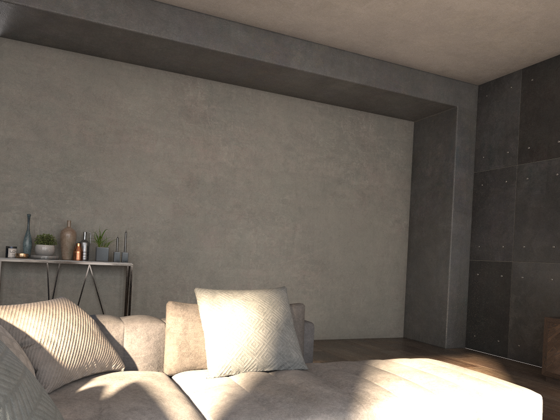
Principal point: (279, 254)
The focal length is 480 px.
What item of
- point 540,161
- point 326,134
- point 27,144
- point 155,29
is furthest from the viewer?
point 326,134

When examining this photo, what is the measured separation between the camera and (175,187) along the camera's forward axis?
492cm

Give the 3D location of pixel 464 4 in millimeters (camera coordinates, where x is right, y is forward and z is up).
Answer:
(1484, 3895, 2013)

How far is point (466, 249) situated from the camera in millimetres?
5583

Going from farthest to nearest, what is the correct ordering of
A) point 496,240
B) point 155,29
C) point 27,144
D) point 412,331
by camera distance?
point 412,331
point 496,240
point 27,144
point 155,29

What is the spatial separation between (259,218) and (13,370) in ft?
14.2

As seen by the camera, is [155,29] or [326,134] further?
[326,134]

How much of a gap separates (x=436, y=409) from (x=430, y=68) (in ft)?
13.7

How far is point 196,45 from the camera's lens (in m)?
4.23

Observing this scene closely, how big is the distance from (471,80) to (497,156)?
94 centimetres

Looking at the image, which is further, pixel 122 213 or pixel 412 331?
pixel 412 331

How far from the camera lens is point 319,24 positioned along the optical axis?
4356 mm

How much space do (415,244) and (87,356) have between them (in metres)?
4.73

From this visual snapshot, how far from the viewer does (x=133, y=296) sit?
4767 millimetres

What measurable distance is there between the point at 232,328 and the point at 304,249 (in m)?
3.23

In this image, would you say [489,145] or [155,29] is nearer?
[155,29]

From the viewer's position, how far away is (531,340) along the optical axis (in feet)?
15.8

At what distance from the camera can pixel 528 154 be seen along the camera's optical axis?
16.3ft

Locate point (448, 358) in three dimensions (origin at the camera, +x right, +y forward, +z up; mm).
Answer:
(1720, 4925, -1063)

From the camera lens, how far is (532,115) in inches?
195

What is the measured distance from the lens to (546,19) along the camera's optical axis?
407 cm

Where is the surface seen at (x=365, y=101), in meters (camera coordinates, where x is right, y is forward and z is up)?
(0.96, 5.48, 1.73)

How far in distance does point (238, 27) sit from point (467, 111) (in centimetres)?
283
